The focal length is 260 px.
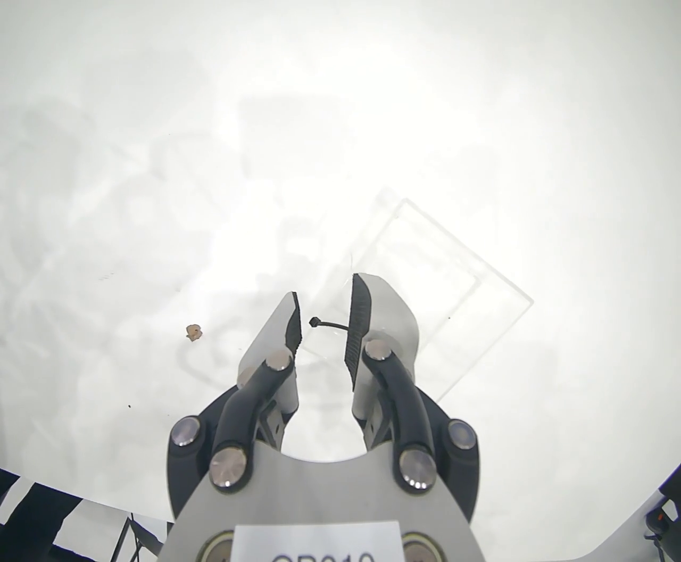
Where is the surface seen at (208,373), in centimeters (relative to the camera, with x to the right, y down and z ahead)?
(-9.5, 7.4, 19.6)

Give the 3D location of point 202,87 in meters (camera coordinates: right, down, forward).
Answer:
(-0.074, -0.107, 0.140)

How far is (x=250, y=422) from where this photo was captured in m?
0.066

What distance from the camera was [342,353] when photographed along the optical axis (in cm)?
19.4

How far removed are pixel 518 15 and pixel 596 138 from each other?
9.0cm

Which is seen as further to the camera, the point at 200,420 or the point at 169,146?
the point at 169,146

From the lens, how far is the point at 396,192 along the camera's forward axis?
0.161 meters

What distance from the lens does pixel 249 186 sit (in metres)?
0.158

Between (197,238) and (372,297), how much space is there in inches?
4.94

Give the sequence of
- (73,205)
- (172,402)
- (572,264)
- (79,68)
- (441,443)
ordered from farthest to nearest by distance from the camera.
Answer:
(172,402)
(572,264)
(73,205)
(79,68)
(441,443)

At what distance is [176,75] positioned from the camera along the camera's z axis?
0.137 metres

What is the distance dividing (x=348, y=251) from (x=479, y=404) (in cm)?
16.9

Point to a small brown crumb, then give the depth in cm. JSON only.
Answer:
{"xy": [193, 332], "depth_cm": 18.6}

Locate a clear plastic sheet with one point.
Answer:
(457,287)

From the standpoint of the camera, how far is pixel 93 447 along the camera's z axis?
0.213 metres

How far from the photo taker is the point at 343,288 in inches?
7.08

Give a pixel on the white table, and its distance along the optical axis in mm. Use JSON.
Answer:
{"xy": [159, 133], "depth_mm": 147}

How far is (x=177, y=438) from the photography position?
67mm

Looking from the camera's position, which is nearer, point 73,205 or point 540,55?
point 540,55

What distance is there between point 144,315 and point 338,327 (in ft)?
0.453
